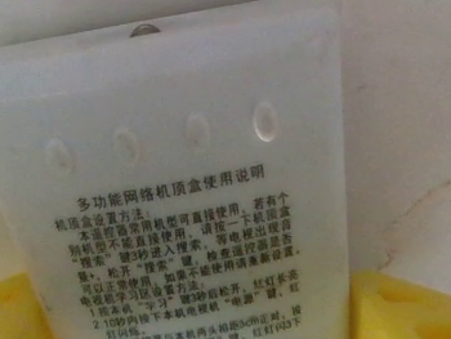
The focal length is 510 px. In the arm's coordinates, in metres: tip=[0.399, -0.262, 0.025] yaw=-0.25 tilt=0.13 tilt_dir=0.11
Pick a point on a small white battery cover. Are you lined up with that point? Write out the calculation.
Small white battery cover: pixel (161, 154)
Where the gripper would land: (206, 296)
Gap right in the image ≈ -0.007 m
Gap up in the image ≈ 0.039 m
Image right, in the arm's axes = (cos(yaw), sin(yaw)) = (cos(-0.25), sin(-0.25)) = (0.969, -0.247)
Image up, in the arm's axes = (-sin(yaw), cos(yaw)) = (0.247, 0.969)
Move = gap right × image right + gap up × image up = -0.007 × (0.969, -0.247) + 0.039 × (0.247, 0.969) = (0.003, 0.040) m
Goal = tip + move = (0.399, -0.262) + (0.003, 0.040) = (0.402, -0.222) m
Length of the move = √(0.003² + 0.040²) = 0.040 m
Lined up (within 0.02 m)? 0.040 ≥ 0.02, so no
